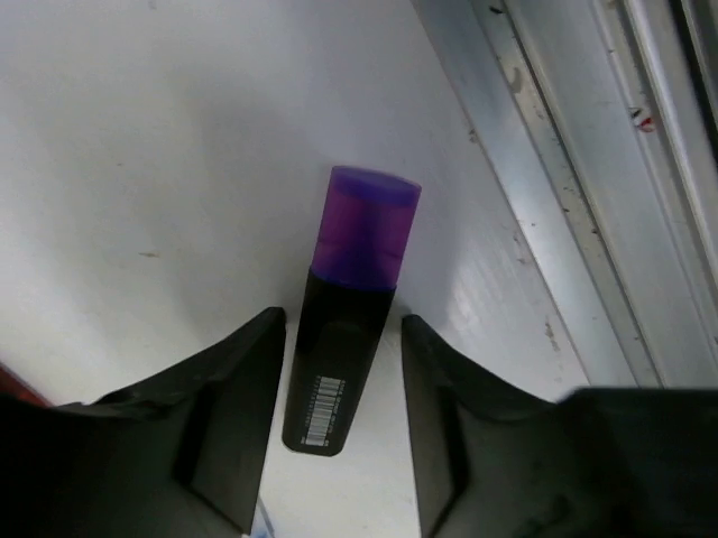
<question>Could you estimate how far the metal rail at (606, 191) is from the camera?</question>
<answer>Approximately 5 inches.</answer>
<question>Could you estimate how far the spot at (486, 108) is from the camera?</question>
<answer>Approximately 5 inches.</answer>
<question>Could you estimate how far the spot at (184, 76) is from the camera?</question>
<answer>Approximately 5 inches.</answer>
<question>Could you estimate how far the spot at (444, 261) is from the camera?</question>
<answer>Approximately 6 inches.</answer>
